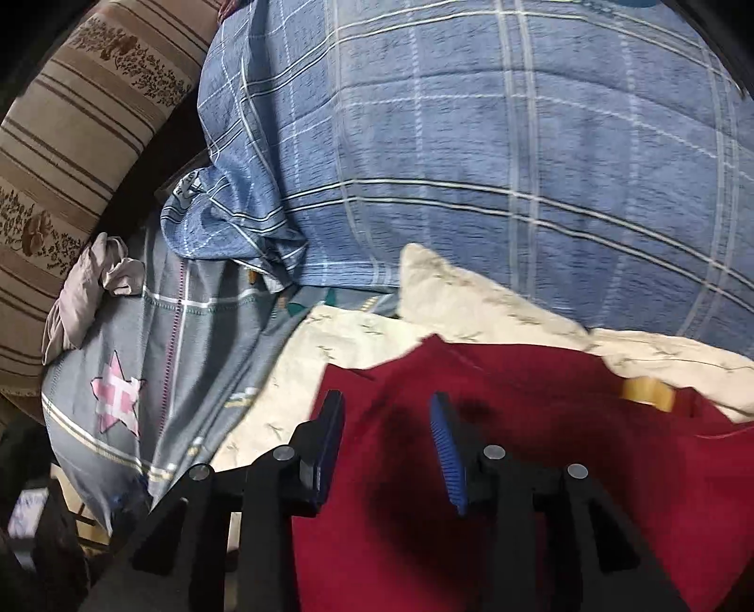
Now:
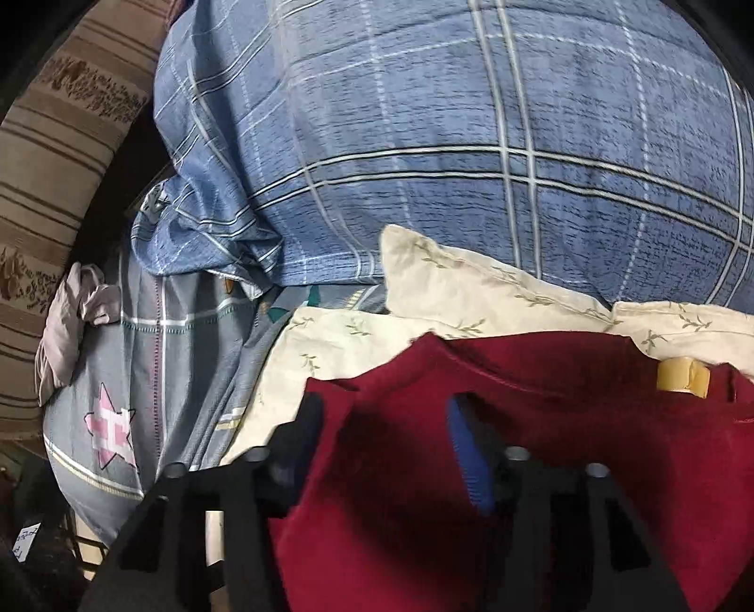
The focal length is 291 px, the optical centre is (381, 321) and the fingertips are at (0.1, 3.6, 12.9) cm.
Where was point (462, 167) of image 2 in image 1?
[477, 203]
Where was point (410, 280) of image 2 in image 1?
[422, 292]
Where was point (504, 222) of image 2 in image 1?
[505, 252]
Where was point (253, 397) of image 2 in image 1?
[267, 379]
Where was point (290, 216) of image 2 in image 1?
[320, 222]
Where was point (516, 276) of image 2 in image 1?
[511, 298]
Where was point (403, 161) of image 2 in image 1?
[429, 191]
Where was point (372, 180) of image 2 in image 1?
[400, 203]
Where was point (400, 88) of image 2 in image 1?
[435, 128]
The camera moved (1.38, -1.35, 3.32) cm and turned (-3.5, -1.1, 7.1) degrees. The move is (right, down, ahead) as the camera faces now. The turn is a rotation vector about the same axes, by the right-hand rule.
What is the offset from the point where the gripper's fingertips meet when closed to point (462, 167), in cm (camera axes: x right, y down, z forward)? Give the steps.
Match in image 1: (477, 203)
Lens distortion: too large to triangulate
Depth by eye ≈ 15.6 cm
Right of the camera ≈ 5.0 cm
Down from the camera ≈ -9.5 cm
Offset = (right, down, depth) - fingertips = (5.0, -9.5, 15.6) - (0.1, 3.6, 12.9) = (4.9, -13.1, 2.7) cm
Would closing now pinch that exact spot? no
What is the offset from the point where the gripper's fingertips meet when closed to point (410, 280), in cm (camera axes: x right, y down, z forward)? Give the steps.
Match in image 1: (422, 292)
Lens distortion: small
Without the rotation = (422, 292) rotated by (3.5, 1.1, -7.1) degrees = (423, 269)
Shift in x = 423 - 410 = 13 px
Pixels from centre = 423 - 381 = 42 px
Depth = (focal length × move right - pixels from centre × move ahead) / shift = (291 × 1.38 - 42 × 3.32) / 13 = (401.58 - 139.44) / 13 = 262.14 / 13 = 20.2 cm
Right of the camera = (x - centre x) × depth / focal length = (410 - 381) × 20.2 / 291 = 2.0 cm
Down from the camera = (y - centre y) × depth / focal length = (280 - 321) × 20.2 / 291 = -2.8 cm
Offset = (right, down, depth) - fingertips = (2.0, -2.8, 20.2) - (0.1, 3.6, 12.9) = (1.9, -6.4, 7.3) cm
Would closing now pinch that exact spot? no
